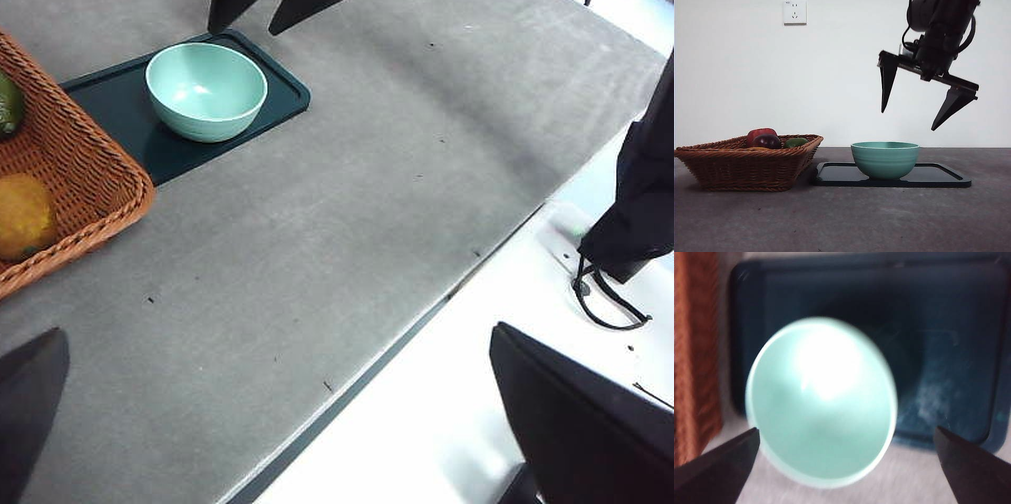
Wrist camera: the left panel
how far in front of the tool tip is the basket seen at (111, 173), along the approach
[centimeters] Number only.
35.1
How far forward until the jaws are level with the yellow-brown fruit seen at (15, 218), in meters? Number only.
0.290
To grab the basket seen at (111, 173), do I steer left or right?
left
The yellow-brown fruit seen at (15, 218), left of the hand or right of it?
left
